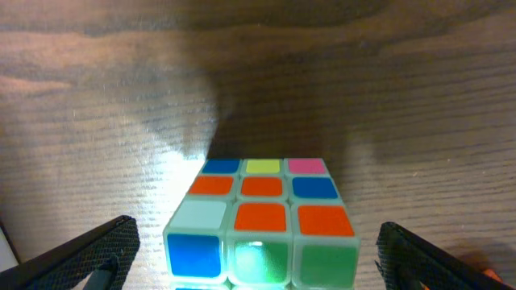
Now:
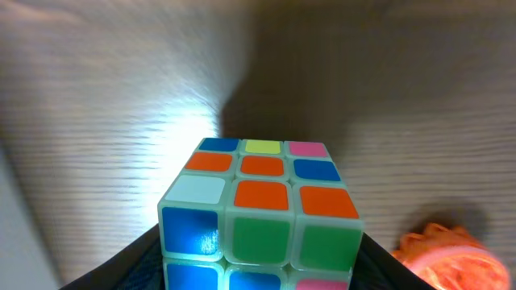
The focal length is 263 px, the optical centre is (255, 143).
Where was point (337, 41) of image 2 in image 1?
[330, 87]
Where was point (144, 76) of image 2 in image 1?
[137, 135]
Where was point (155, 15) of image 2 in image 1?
[144, 77]
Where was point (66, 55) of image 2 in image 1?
[59, 121]
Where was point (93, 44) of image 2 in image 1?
[84, 109]
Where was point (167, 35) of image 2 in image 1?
[157, 95]
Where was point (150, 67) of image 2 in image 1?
[142, 126]
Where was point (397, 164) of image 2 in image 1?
[409, 207]
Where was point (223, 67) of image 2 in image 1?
[216, 121]
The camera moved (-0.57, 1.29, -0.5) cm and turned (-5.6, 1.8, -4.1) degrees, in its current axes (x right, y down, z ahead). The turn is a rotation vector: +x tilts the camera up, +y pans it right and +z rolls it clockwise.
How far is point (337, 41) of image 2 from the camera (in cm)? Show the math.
In image 1: (330, 87)
Lens distortion: small
Corrected for the turn = (330, 87) rotated by (5.6, -1.8, 4.1) degrees = (328, 65)
Parallax in y = 65 - 41 = 24 px
Pixels from centre = 65 - 143 = -78 px
Depth = (focal length × move down - pixels from centre × move ahead) / parallax = (263 × 1.29 - (-78) × (-0.5)) / 24 = (339.27 - 39) / 24 = 300.27 / 24 = 12.5 cm
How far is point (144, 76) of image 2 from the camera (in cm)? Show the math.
In image 1: (137, 135)
Lens distortion: small
Corrected for the turn = (137, 135) rotated by (5.6, -1.8, 4.1) degrees = (128, 100)
Parallax in y = 100 - 76 = 24 px
Pixels from centre = 100 - 143 = -43 px
Depth = (focal length × move down - pixels from centre × move ahead) / parallax = (263 × 1.29 - (-43) × (-0.5)) / 24 = (339.27 - 21.5) / 24 = 317.77 / 24 = 13.2 cm
